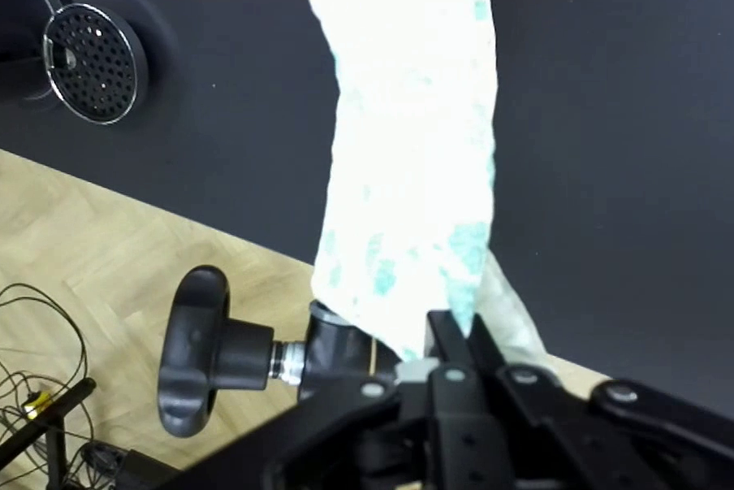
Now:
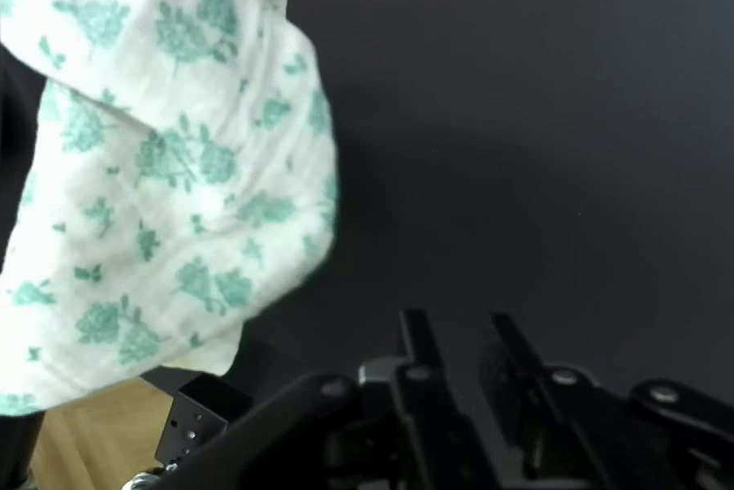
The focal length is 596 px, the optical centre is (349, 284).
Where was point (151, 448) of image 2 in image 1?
hidden
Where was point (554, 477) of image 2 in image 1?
on the gripper
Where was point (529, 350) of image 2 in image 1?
on the gripper
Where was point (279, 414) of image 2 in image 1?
on the gripper
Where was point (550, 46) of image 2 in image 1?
out of view
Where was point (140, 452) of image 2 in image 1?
hidden
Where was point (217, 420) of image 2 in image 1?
hidden
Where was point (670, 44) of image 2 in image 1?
out of view
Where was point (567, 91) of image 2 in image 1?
out of view
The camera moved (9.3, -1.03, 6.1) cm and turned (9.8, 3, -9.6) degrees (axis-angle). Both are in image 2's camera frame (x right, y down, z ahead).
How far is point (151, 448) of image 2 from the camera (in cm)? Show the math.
Same point in image 1: hidden, so can't triangulate
Depth ≈ 153.5 cm
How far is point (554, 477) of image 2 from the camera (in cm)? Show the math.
Same point in image 1: it moves with the camera, so can't triangulate
Depth ≈ 11.3 cm
